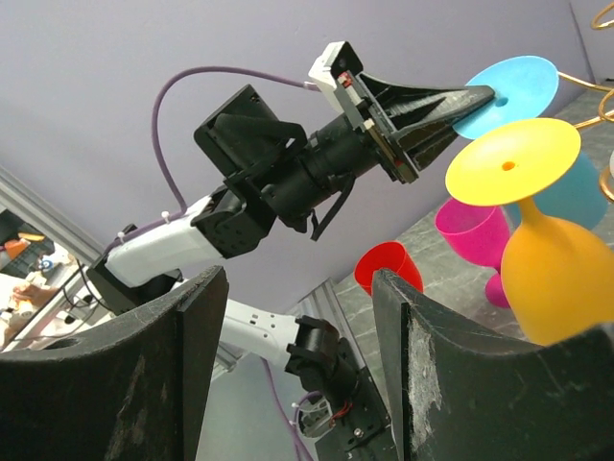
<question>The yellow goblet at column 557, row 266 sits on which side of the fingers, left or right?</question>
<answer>Right</answer>
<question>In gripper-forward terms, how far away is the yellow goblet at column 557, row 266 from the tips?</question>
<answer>~5.5 centimetres</answer>
